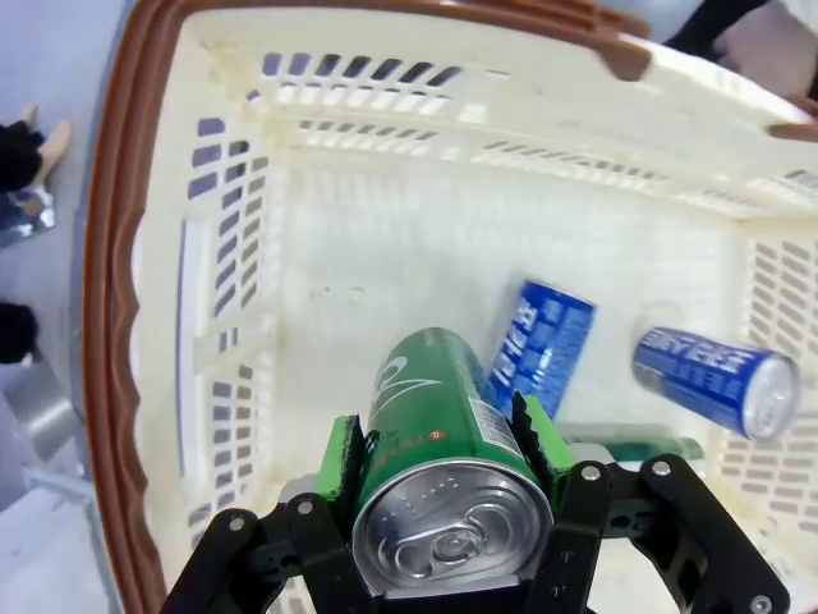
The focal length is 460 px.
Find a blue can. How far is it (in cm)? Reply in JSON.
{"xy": [538, 357], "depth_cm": 26.9}
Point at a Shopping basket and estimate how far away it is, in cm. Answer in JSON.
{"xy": [330, 179], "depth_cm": 30.3}
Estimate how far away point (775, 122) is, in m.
0.125
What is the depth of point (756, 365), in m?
0.200
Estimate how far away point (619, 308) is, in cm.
32.1
